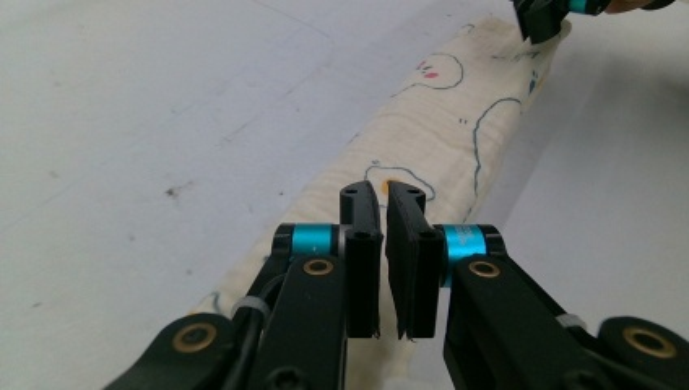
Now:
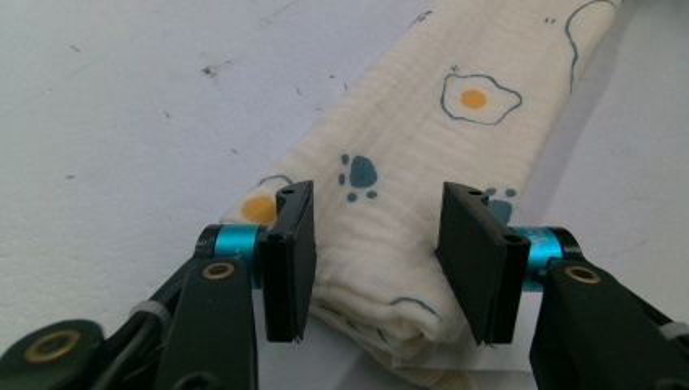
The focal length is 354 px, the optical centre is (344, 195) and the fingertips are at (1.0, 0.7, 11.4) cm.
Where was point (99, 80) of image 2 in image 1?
[72, 205]
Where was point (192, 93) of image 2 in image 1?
[155, 215]
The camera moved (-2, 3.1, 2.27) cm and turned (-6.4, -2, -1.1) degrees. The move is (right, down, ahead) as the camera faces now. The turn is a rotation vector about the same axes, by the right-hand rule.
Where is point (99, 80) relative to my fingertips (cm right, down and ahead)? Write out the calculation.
In image 1: (72, 205)
Lens distortion: small
With the camera's turn undone = (72, 205) rotated by (6.4, 2, 1.1) degrees = (90, 161)
Shift in y = 161 - 80 = 81 px
Pixels from centre = 161 - 195 = -34 px
Depth = (focal length · move down - pixels from centre · move ahead) / shift = (354 · 3.1 - (-34) · 2.27) / 81 = (1097.4 - (-77.18)) / 81 = 1174.58 / 81 = 14.5 cm
Right of the camera = (x - centre x) · depth / focal length = (99 - 344) · 14.5 / 354 = -10.0 cm
Down from the camera = (y - centre y) · depth / focal length = (80 - 195) · 14.5 / 354 = -4.7 cm
Offset = (right, down, depth) - fingertips = (-10.0, -4.7, 14.5) - (1.0, 0.7, 11.4) = (-11.0, -5.4, 3.1) cm
Between the fingers? no
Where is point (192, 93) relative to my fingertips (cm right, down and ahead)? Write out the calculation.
In image 1: (155, 215)
Lens distortion: small
With the camera's turn undone = (155, 215) rotated by (6.4, 2, 1.1) degrees = (171, 172)
Shift in y = 172 - 93 = 79 px
Pixels from centre = 172 - 195 = -23 px
Depth = (focal length · move down - pixels from centre · move ahead) / shift = (354 · 3.1 - (-23) · 2.27) / 79 = (1097.4 - (-52.21)) / 79 = 1149.61 / 79 = 14.6 cm
Right of the camera = (x - centre x) · depth / focal length = (192 - 344) · 14.6 / 354 = -6.3 cm
Down from the camera = (y - centre y) · depth / focal length = (93 - 195) · 14.6 / 354 = -4.2 cm
Offset = (right, down, depth) - fingertips = (-6.3, -4.2, 14.6) - (1.0, 0.7, 11.4) = (-7.3, -4.9, 3.2) cm
Between the fingers? no
